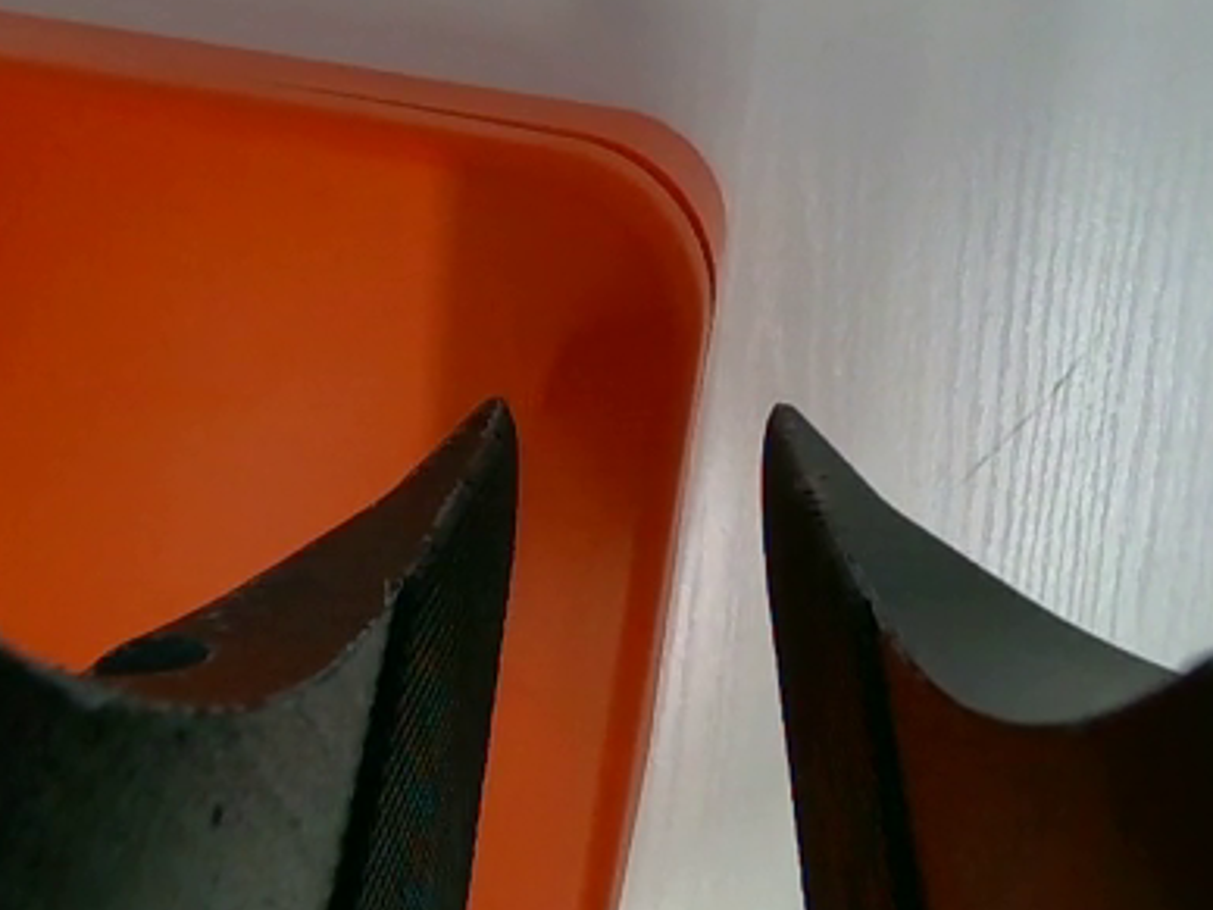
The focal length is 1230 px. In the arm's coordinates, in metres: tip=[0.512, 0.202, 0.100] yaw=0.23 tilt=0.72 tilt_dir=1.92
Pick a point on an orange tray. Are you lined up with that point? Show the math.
Orange tray: pixel (51, 317)
Spot straight below the gripper: (647, 405)
Error right in the image ≈ -0.081 m
Error up in the image ≈ 0.010 m
Image right, in the arm's axes = (cos(yaw), sin(yaw)) = (cos(0.23), sin(0.23)) = (0.974, 0.228)
Image up, in the arm's axes = (-sin(yaw), cos(yaw)) = (-0.228, 0.974)
Move = error right × image right + error up × image up = -0.081 × (0.974, 0.228) + 0.010 × (-0.228, 0.974) = (-0.081, -0.009) m
Goal = tip + move = (0.512, 0.202) + (-0.081, -0.009) = (0.431, 0.193) m
Length of the move = √((-0.081)² + (-0.009)²) = 0.081 m
Lined up (within 0.02 m)? 0.081 ≥ 0.02, so no
